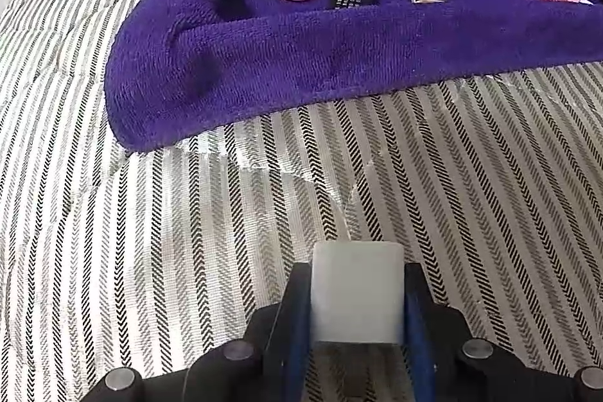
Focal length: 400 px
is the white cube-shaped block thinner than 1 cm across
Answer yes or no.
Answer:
no
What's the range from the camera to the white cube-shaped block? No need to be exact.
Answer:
It's 10 cm away.
